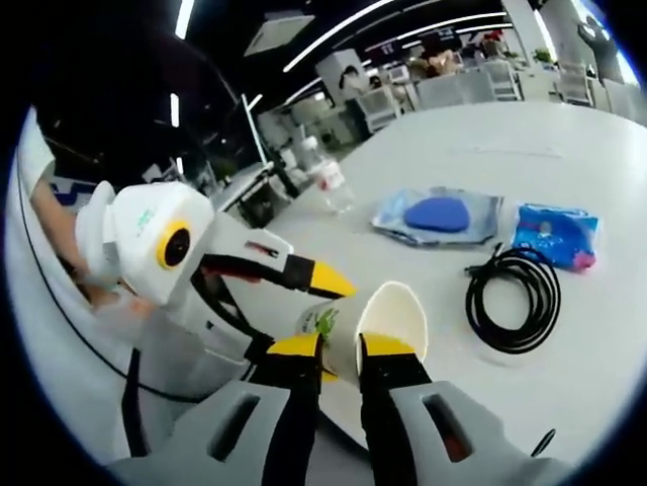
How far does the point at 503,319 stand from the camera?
0.496 ft

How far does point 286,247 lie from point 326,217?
341 mm

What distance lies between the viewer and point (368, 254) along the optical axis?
33.0 cm

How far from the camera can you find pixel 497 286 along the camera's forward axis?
0.592ft

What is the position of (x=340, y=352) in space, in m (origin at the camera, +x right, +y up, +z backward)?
(0.004, -0.063, -0.106)

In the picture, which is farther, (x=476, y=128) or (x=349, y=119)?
(x=349, y=119)

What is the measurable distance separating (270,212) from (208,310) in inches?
72.28

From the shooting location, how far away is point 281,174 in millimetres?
768

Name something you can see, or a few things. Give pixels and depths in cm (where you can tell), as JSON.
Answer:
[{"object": "plastic bottle", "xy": [329, 182], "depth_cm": 42.2}, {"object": "blue packet", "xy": [554, 235]}, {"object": "cup", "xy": [394, 314]}, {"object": "coiled black cable", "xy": [513, 299]}]

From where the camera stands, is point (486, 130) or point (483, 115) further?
point (483, 115)

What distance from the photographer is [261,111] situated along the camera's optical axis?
4.332 metres

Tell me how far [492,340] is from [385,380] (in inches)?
6.21

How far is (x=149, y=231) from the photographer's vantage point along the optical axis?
0.072 metres

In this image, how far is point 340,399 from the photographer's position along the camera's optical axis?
176 mm

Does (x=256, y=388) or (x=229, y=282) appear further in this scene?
(x=229, y=282)

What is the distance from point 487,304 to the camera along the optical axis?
17.4 cm

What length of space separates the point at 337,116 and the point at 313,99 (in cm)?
80.2

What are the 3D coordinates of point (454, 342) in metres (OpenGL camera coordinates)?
(0.118, -0.102, -0.167)
